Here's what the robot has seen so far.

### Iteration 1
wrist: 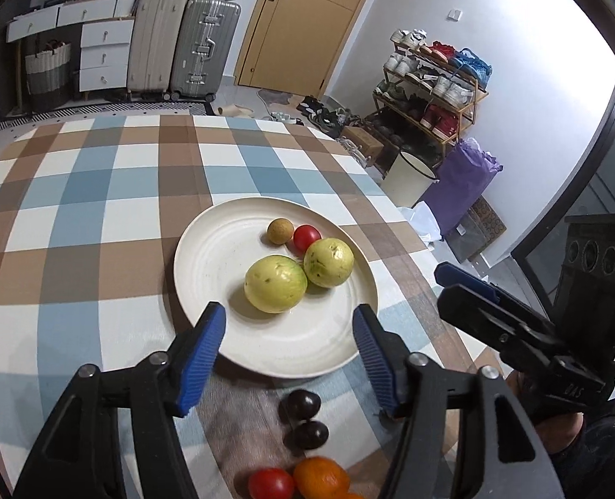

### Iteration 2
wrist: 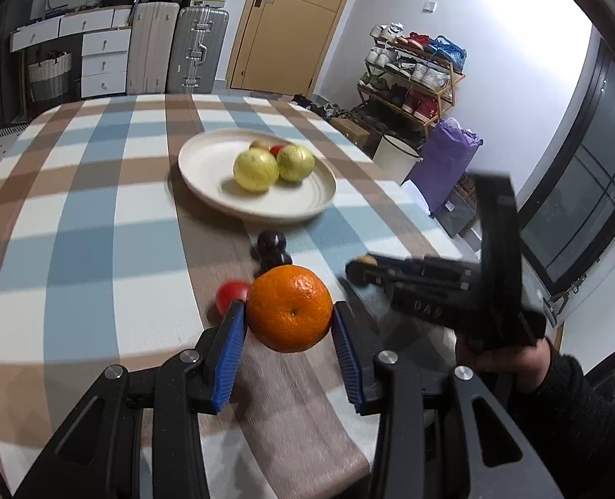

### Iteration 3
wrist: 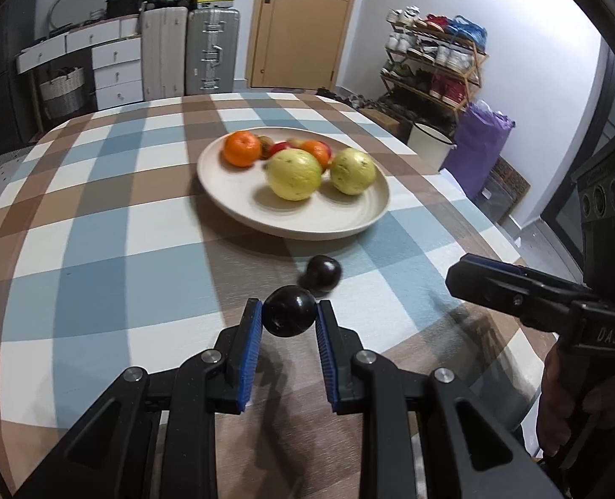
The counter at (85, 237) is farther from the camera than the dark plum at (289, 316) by 2.3 inches.
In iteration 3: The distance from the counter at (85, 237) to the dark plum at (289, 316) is 8.2 inches.
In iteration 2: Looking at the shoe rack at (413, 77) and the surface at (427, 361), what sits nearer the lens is the surface at (427, 361).
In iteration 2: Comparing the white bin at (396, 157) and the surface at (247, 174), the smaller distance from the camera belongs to the surface at (247, 174).
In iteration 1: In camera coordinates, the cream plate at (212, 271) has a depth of 9.7 inches.
